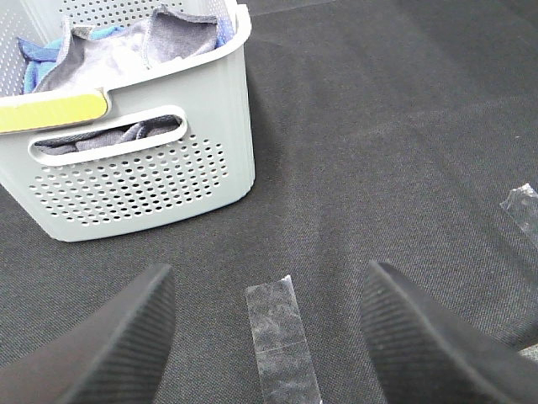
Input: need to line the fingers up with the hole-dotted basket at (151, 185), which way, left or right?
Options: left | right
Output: left
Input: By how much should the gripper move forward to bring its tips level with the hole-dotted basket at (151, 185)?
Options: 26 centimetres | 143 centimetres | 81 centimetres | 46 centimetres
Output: 26 centimetres
